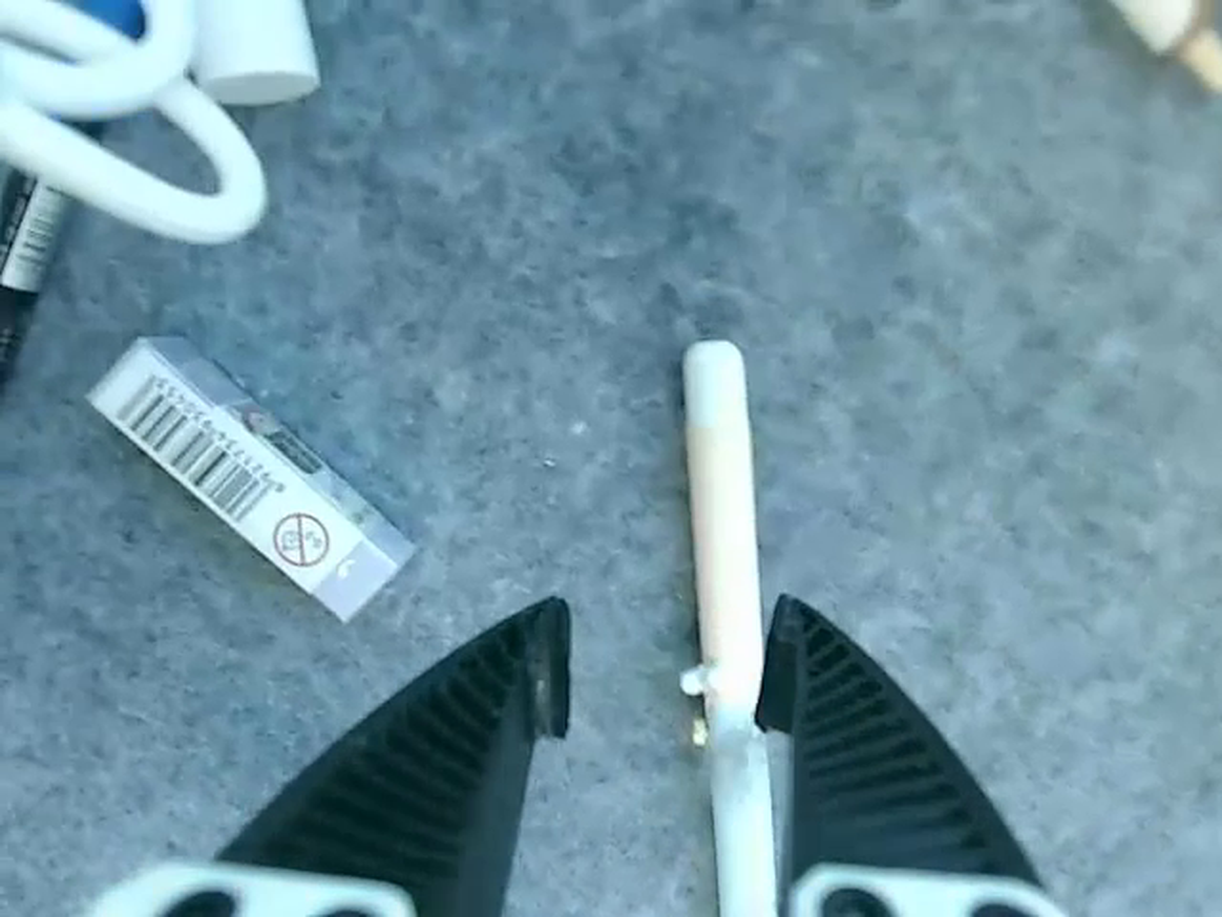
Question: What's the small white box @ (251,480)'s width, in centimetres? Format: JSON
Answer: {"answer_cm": 1.9}

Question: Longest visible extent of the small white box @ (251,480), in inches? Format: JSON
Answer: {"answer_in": 2.3}

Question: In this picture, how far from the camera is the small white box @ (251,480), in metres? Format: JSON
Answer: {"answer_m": 0.149}

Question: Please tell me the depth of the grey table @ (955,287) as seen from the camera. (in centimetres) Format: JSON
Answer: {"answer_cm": 16.6}

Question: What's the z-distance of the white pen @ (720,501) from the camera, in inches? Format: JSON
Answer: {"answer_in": 6.5}

